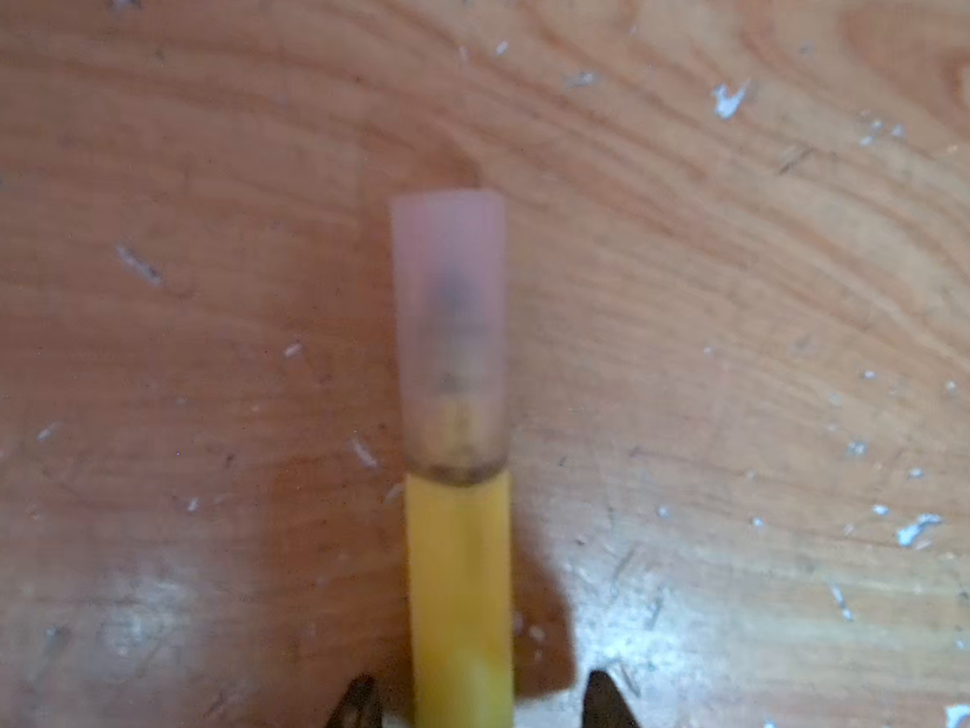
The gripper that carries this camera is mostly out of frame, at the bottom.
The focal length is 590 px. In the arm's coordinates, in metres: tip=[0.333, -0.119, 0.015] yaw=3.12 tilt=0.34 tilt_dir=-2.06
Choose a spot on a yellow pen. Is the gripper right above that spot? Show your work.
Yellow pen: pixel (459, 639)
Going straight down, the gripper lands at: (463, 711)
Offset right in the picture: about -0.002 m
Offset up in the picture: about 0.015 m
Picture right, in the arm's axes = (cos(yaw), sin(yaw)) = (cos(3.12), sin(3.12)) = (-1.000, 0.022)
Picture up, in the arm's axes = (-sin(yaw), cos(yaw)) = (-0.022, -1.000)
Move = offset right * picture right + offset up * picture up = -0.002 * (-1.000, 0.022) + 0.015 * (-0.022, -1.000) = (0.002, -0.015) m
Target = tip + move = (0.333, -0.119) + (0.002, -0.015) = (0.335, -0.134) m
Length of the move = sqrt(0.002^2 + (-0.015)^2) = 0.015 m
Lined up (within 0.02 m)? 0.015 < 0.02, so yes
